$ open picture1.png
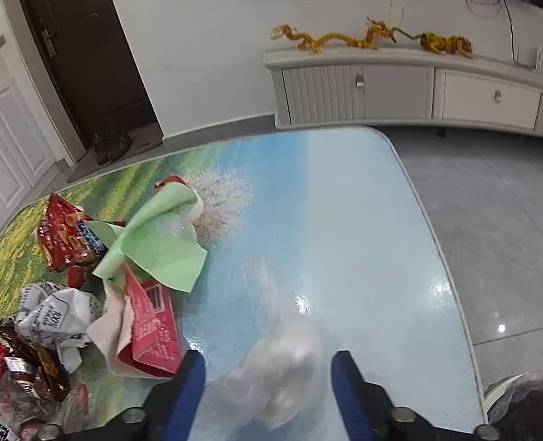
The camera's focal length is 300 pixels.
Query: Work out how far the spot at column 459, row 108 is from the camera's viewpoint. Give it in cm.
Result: 103.6cm
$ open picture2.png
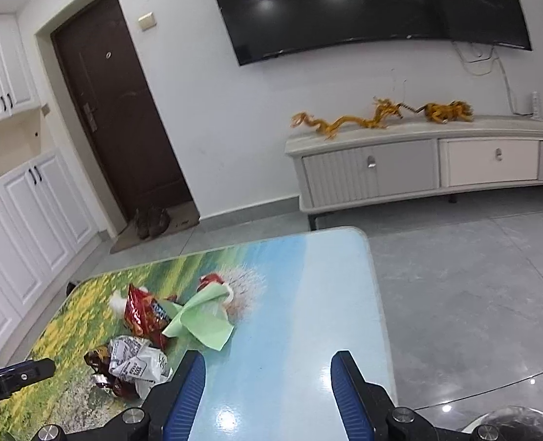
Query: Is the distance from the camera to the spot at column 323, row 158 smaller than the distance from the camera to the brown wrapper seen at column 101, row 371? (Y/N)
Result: N
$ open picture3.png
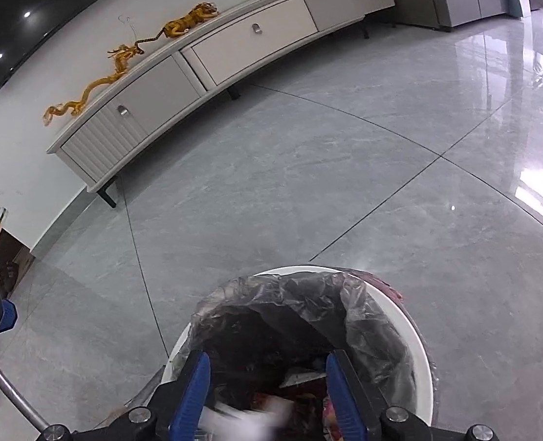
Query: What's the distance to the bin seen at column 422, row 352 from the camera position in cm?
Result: 18.8cm
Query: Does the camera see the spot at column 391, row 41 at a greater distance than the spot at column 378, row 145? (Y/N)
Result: Y
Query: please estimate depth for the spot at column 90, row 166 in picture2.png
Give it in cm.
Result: 211.4cm
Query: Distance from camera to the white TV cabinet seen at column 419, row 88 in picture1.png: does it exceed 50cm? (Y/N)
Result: Y
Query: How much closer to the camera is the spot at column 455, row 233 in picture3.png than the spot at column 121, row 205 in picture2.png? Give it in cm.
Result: 189.3cm
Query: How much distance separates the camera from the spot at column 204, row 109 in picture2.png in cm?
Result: 143.4cm
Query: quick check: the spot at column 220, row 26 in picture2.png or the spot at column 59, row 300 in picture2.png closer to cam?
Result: The spot at column 220, row 26 in picture2.png
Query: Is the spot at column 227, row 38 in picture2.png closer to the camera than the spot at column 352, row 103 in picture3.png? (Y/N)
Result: N
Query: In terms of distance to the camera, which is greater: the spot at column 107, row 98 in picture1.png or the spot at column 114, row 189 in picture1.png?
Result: The spot at column 107, row 98 in picture1.png
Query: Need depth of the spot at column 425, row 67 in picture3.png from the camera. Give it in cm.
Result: 98.6cm
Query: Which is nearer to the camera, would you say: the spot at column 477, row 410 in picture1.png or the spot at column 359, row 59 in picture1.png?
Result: The spot at column 477, row 410 in picture1.png
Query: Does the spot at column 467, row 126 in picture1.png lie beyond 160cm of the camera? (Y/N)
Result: N
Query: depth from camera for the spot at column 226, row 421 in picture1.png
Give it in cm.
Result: 11.9cm
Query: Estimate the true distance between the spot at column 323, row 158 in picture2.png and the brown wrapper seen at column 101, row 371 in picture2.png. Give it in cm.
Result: 109.4cm
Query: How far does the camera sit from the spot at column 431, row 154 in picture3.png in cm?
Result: 67.6cm
